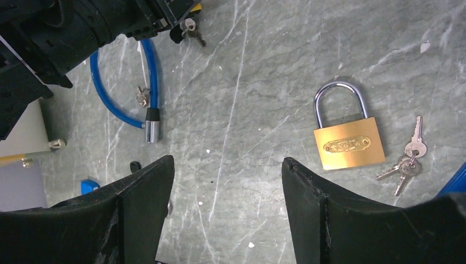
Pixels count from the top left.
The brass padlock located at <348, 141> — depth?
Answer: 267mm
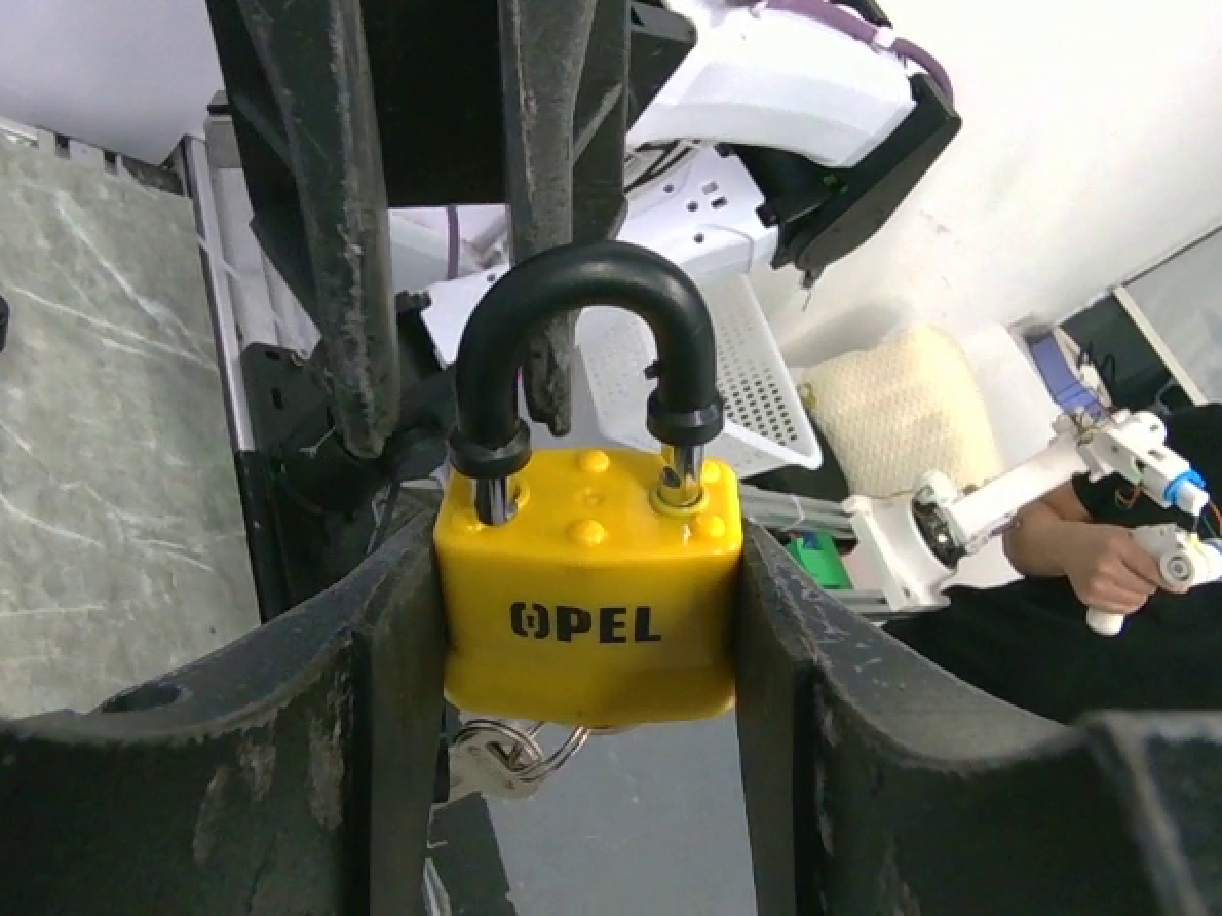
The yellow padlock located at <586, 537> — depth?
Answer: 123mm
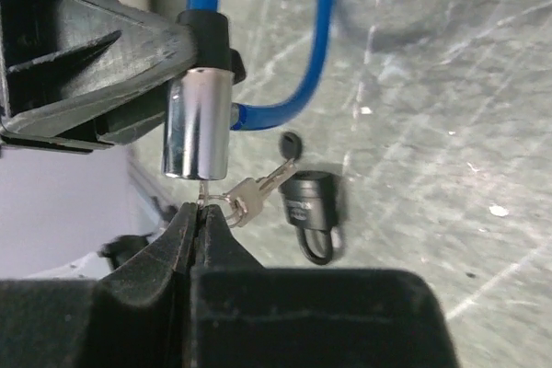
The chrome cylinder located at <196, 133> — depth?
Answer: 138mm
